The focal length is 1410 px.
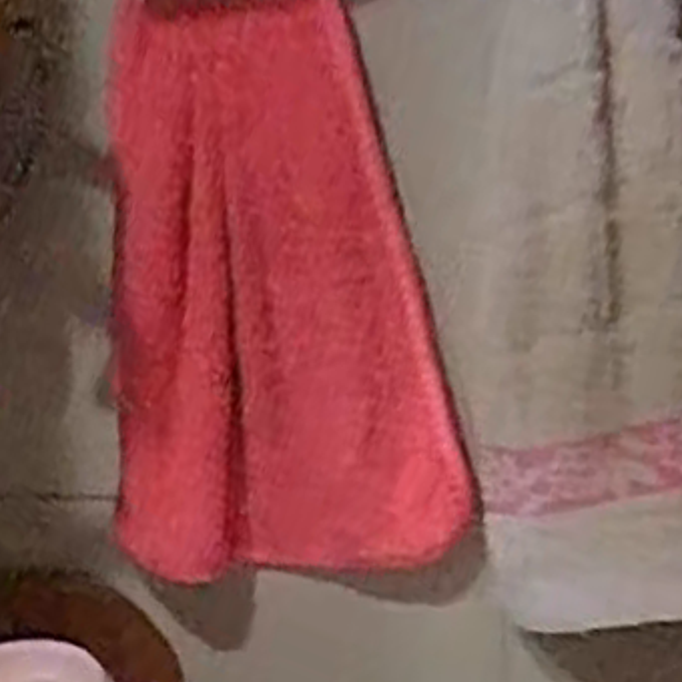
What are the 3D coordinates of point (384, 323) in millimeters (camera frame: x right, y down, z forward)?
(20, -8, 683)

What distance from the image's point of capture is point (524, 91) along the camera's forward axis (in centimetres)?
65.2

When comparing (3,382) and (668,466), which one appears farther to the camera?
(3,382)

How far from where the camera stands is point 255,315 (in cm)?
70.7

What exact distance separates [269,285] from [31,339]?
0.136 meters

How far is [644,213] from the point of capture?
25.87 inches

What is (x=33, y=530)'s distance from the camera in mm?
784

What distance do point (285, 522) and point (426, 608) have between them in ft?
0.324

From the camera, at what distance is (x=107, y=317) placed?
2.387ft

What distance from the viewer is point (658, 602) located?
2.258 feet

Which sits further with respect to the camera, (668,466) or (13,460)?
(13,460)

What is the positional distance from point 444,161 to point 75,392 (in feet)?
0.752

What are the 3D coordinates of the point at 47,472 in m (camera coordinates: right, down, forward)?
(-0.163, 0.072, 0.768)

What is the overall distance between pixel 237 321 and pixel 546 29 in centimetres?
20.9

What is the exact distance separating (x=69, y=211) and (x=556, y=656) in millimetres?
338

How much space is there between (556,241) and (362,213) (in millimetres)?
107

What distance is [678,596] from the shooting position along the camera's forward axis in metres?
0.684

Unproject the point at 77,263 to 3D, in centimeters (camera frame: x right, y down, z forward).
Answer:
(-13.5, -4.0, 71.7)

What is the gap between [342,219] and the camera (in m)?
0.667

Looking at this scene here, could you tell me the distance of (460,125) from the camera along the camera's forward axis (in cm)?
71.8

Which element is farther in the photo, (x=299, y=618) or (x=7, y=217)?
(x=299, y=618)
